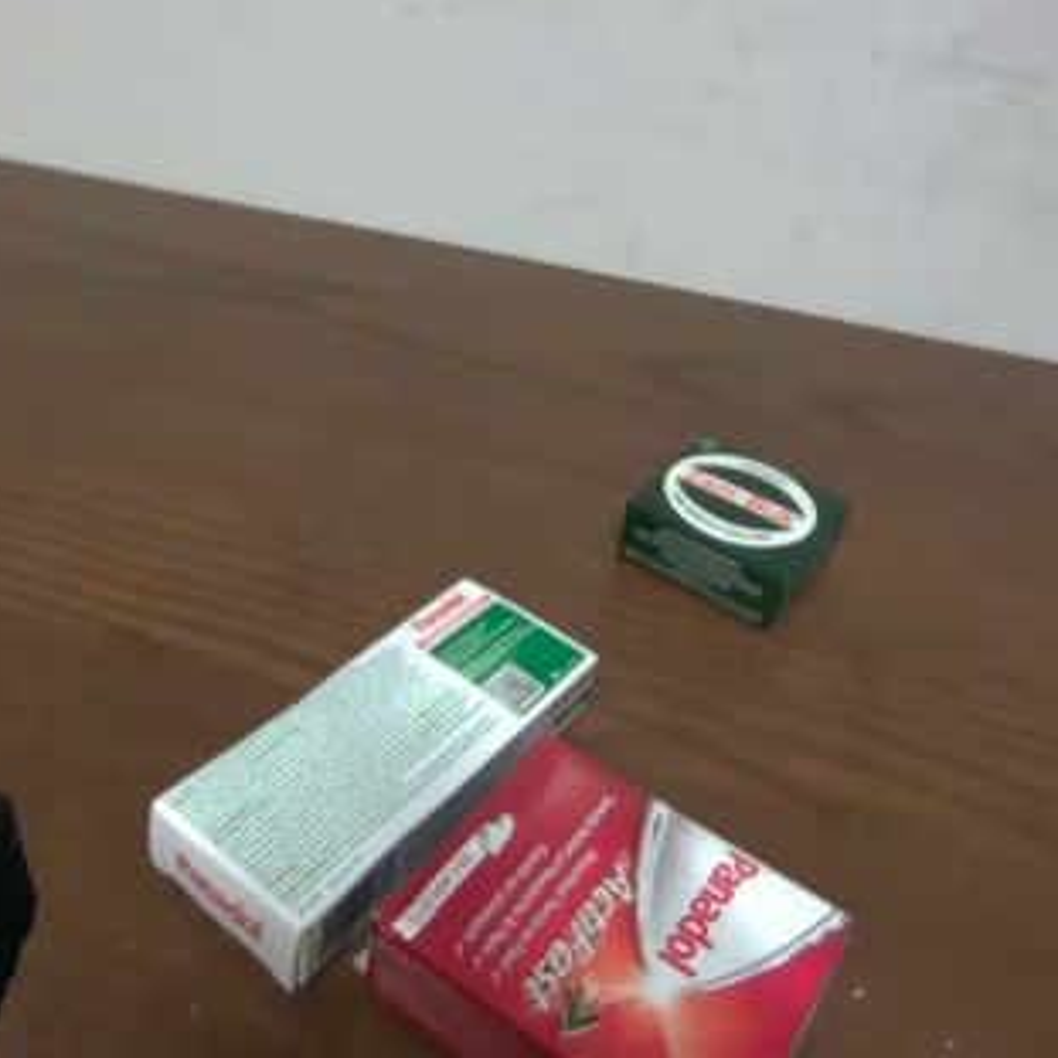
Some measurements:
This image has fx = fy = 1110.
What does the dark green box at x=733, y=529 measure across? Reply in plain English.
Measured across, the dark green box at x=733, y=529 comes to 2.6 inches.

